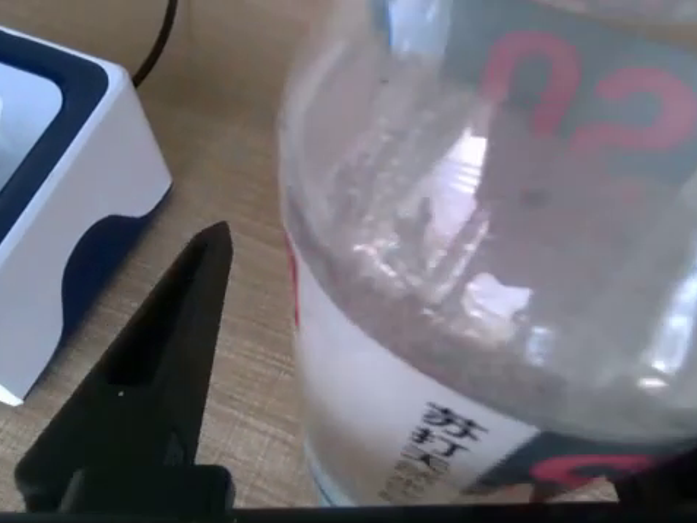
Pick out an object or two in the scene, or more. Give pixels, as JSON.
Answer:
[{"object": "bottle", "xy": [534, 218]}]

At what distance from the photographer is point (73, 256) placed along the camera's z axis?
18.2 cm

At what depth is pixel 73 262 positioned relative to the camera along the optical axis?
0.183 metres

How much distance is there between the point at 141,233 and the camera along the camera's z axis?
0.722 ft

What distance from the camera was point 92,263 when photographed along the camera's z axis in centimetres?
19.4
